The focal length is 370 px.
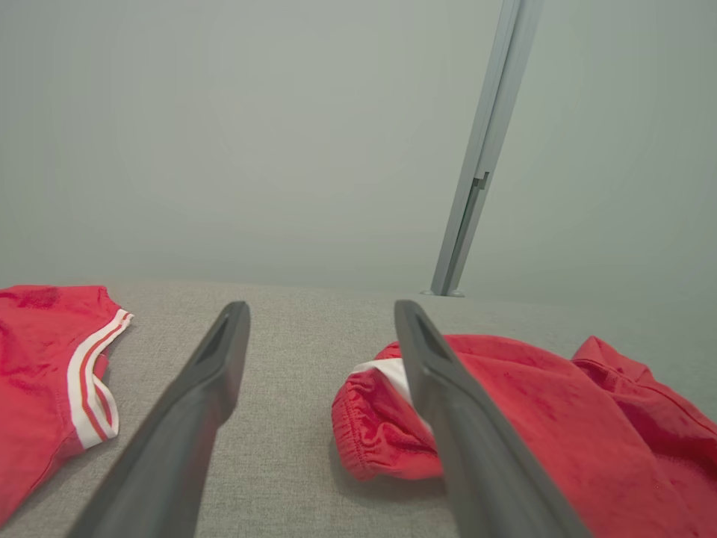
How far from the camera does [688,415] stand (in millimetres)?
233

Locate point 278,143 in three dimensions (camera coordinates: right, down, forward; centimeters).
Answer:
(-14.3, -22.5, 65.3)

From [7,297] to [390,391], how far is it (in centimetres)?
30.1

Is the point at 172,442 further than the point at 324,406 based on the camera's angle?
No

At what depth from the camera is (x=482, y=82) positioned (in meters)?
0.671

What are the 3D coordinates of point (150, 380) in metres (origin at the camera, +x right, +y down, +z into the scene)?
(-0.158, 0.085, 0.262)

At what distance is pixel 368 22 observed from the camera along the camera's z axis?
60.6cm

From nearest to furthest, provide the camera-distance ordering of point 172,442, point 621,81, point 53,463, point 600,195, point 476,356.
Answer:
point 172,442 → point 53,463 → point 476,356 → point 621,81 → point 600,195

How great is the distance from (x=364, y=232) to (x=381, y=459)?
0.580 m

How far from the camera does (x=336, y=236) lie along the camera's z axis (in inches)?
28.99

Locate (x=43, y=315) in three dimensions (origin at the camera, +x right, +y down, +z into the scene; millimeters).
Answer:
(-241, 35, 256)

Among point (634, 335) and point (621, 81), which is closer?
point (634, 335)

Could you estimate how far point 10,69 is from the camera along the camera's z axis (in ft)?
1.765

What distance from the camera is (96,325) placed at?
288 millimetres

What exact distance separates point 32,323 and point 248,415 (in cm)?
16.6

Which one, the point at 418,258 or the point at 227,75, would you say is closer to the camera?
the point at 227,75

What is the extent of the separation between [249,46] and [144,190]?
310mm

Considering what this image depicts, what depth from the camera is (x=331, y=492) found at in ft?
0.678

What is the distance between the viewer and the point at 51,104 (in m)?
0.568

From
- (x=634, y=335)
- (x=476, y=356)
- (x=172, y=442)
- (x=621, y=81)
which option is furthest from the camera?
(x=621, y=81)

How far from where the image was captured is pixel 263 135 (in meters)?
0.644

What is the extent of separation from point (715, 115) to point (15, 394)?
113.7cm

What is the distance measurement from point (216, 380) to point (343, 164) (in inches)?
25.56
